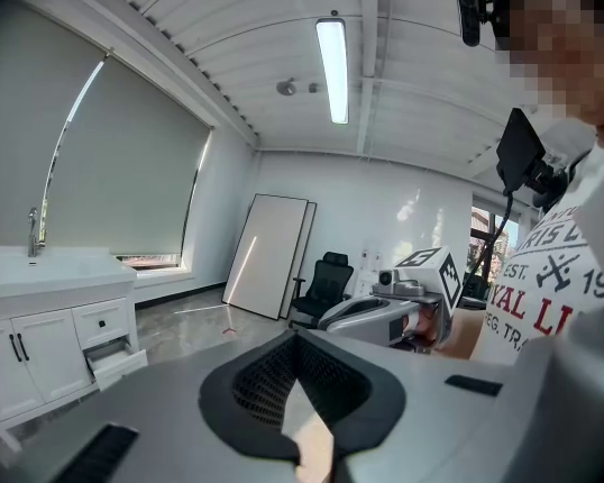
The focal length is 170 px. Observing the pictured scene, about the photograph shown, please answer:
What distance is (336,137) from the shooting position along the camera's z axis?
2683 millimetres

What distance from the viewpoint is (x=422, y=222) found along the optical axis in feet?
8.183

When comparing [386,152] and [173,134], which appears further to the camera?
[386,152]

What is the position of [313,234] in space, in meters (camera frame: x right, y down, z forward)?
(0.196, -0.122, 2.799)

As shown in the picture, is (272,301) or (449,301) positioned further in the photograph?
(272,301)

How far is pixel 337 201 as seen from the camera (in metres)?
2.818

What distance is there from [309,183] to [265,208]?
2.984ft

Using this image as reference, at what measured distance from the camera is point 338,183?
9.385 ft

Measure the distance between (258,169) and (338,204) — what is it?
5.779 ft

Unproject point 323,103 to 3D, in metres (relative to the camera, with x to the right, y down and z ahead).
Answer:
(0.316, -1.904, 1.988)

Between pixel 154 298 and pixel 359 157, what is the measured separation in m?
3.857

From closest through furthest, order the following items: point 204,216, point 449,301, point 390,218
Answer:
point 449,301 → point 204,216 → point 390,218

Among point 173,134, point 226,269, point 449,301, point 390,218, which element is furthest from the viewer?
point 226,269

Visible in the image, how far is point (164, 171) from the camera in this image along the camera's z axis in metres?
1.745

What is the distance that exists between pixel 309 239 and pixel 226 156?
6.492ft

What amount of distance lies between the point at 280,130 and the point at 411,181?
2.487 meters

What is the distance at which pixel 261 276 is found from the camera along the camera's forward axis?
241.1cm

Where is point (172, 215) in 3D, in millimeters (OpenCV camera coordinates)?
(-1817, -389, 2017)

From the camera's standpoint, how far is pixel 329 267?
7.771ft

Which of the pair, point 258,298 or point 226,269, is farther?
point 226,269

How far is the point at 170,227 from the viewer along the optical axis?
2.009 m

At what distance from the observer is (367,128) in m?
2.296

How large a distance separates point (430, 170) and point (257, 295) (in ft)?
11.933
